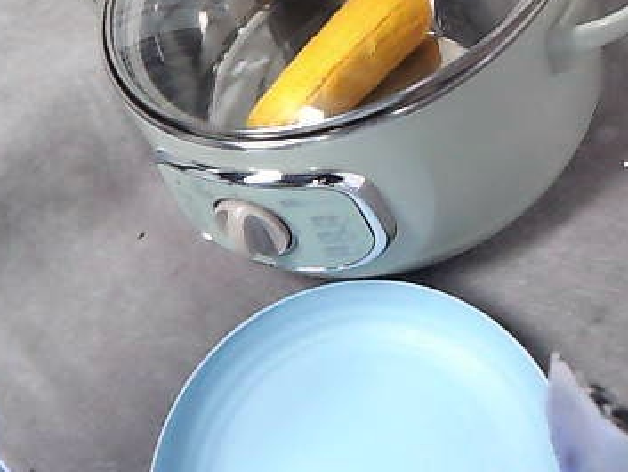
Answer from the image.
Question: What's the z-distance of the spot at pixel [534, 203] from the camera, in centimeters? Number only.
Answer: 43.9

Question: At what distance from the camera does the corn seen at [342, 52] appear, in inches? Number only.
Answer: 16.6

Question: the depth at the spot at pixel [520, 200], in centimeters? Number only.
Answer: 39.8

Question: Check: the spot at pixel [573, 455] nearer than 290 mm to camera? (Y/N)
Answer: Y

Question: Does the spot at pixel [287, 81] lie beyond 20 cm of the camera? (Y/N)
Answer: Y

